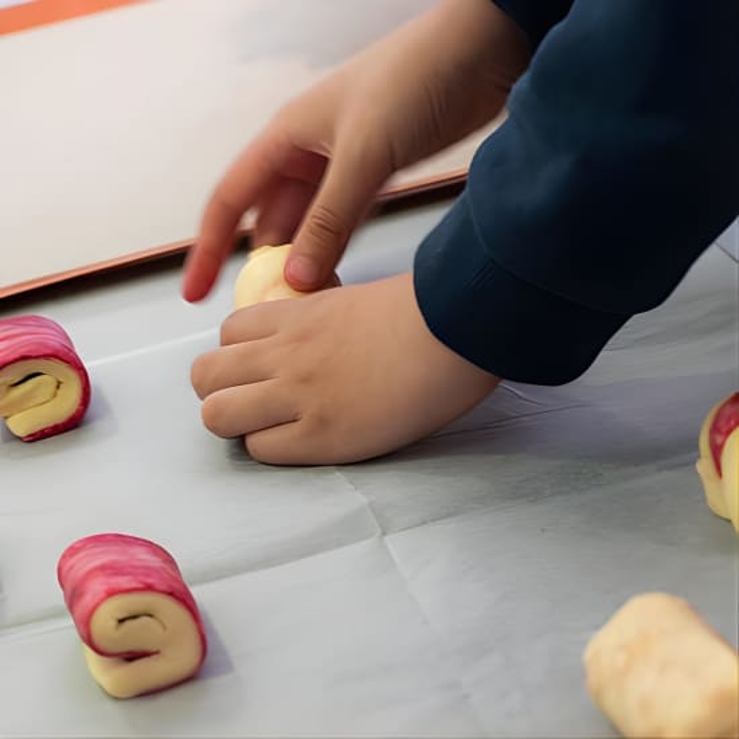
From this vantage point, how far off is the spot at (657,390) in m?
0.650
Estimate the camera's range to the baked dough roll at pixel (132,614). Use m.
0.537
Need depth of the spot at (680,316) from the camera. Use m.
0.690
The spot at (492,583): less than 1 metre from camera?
yes
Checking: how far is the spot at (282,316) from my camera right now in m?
0.652
